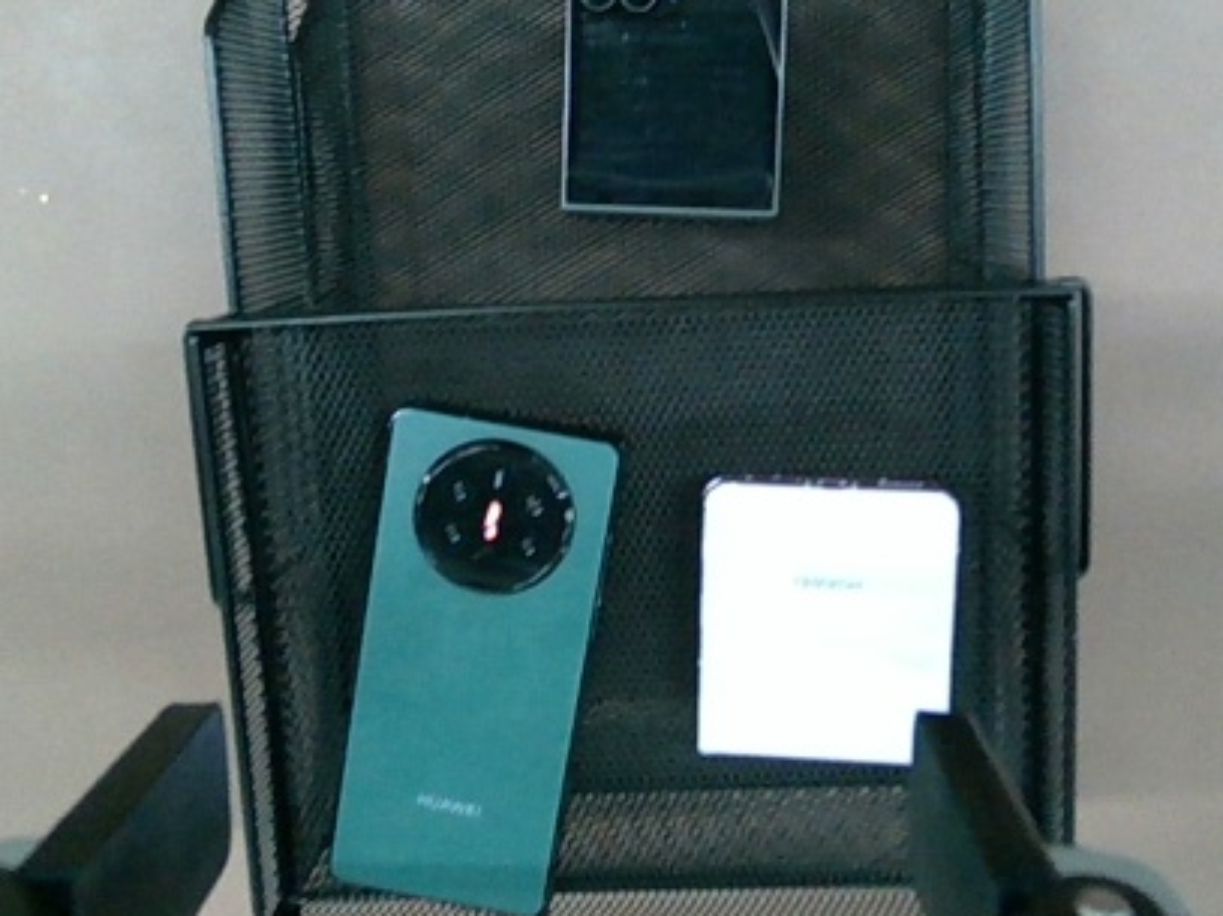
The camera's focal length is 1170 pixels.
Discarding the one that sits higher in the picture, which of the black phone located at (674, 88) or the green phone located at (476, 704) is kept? The green phone
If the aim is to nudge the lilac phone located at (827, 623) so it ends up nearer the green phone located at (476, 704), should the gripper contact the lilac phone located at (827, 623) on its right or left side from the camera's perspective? Right
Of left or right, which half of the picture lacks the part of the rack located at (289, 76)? Right
